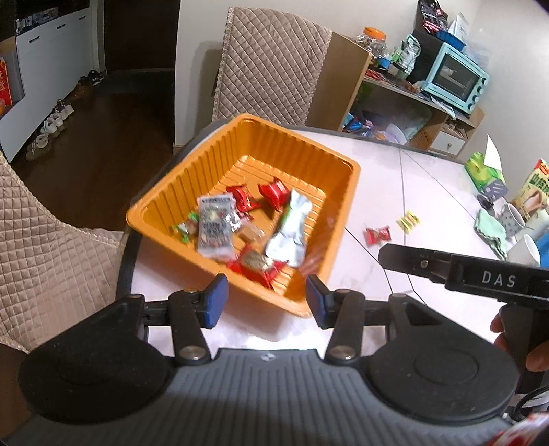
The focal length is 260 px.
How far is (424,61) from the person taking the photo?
924mm

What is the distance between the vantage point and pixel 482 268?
10.8 cm

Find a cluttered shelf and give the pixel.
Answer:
(412, 103)

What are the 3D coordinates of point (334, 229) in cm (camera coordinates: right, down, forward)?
(7.7, 1.4, 28.8)

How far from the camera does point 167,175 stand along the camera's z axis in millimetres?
285

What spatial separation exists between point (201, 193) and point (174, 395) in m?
0.321

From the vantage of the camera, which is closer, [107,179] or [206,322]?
[206,322]

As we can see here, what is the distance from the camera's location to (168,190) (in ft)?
0.928

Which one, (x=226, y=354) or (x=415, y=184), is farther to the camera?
(x=415, y=184)

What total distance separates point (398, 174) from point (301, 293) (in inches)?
16.42

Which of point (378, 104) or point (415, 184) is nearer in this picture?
point (415, 184)

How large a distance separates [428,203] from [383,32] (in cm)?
109.3

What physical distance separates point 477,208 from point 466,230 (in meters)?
0.163

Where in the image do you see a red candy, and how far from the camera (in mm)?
(377, 236), 366 mm

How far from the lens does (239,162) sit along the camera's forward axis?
419 millimetres

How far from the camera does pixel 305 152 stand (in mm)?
399

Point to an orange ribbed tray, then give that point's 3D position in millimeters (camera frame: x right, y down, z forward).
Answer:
[192, 182], at (-98, -45, 321)

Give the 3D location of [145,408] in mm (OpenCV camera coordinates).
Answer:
(-26, 40, 38)

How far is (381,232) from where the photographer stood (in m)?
0.365

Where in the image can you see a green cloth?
[491,228]

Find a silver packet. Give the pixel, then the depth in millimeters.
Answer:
[290,230], 328 millimeters

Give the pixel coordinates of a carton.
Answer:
(535, 192)

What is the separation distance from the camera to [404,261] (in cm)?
15.3
